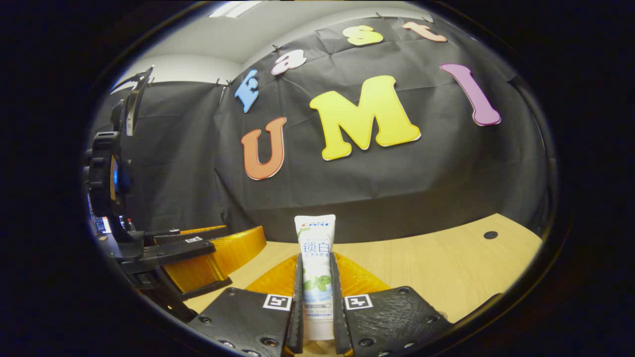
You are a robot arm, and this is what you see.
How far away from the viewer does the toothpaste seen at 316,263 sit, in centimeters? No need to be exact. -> 11 cm
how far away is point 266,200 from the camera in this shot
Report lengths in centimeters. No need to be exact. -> 72 cm
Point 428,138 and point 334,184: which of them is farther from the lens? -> Point 334,184
